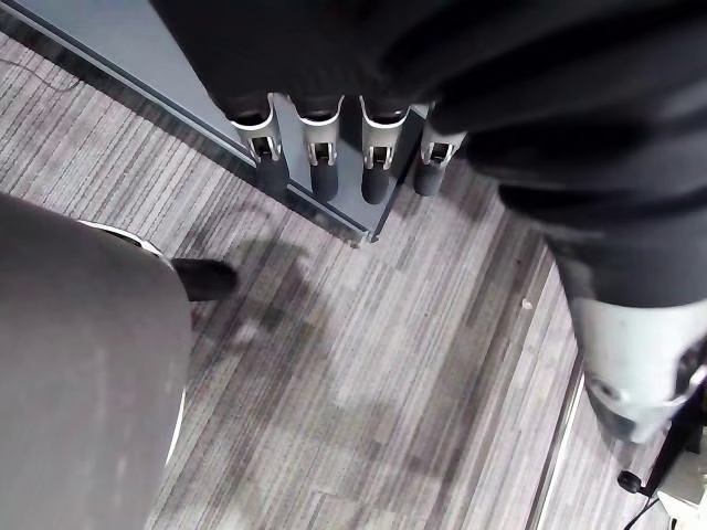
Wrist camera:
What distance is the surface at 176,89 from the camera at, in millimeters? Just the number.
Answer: 414
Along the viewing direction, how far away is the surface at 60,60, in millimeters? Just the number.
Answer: 476
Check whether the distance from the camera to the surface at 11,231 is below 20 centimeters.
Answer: yes
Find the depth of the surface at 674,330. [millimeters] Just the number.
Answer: 82
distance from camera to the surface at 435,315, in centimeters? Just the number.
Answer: 75.5
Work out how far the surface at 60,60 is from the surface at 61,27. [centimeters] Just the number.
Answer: 15.0
